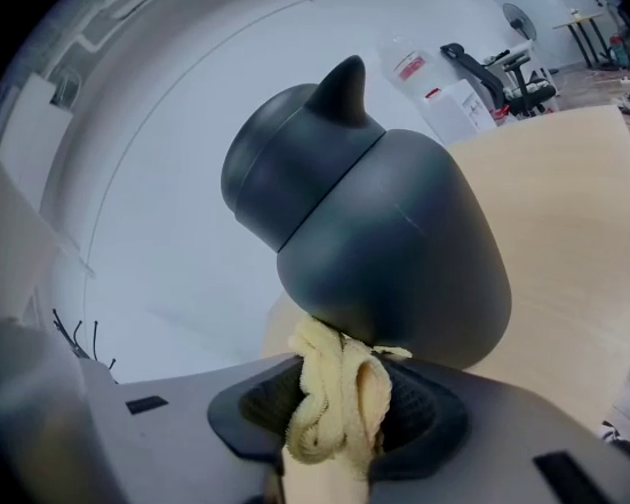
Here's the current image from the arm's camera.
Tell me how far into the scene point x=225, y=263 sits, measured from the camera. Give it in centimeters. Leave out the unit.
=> 96.4
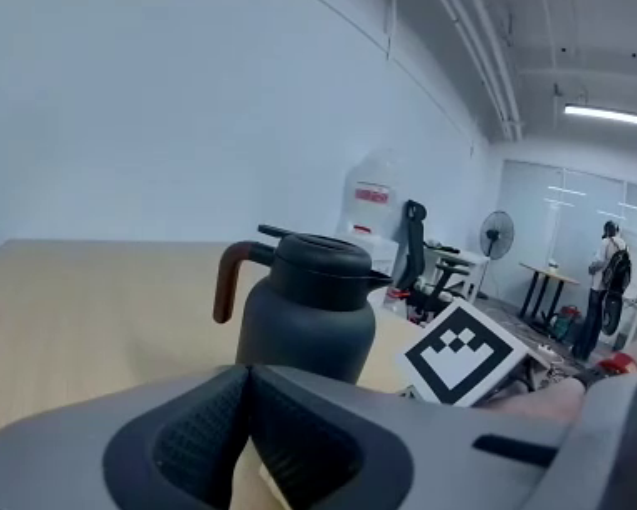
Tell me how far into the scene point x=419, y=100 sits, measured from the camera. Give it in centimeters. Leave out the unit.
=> 200.3
